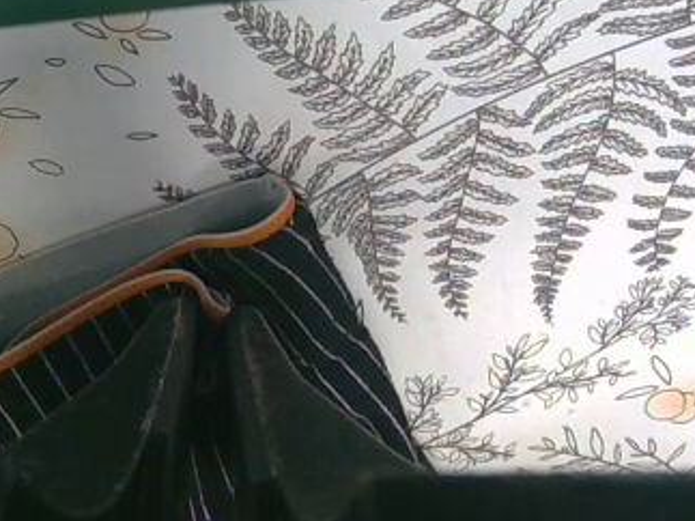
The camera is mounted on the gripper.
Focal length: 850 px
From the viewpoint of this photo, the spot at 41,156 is 6 in away.
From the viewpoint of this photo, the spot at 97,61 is 5 in away.
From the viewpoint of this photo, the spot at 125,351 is 4 in away.
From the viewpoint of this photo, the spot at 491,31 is 6 in away.
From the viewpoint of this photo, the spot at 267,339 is 5 in away.
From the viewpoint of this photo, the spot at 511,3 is 6 in away.
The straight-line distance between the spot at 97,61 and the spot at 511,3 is 3 in.
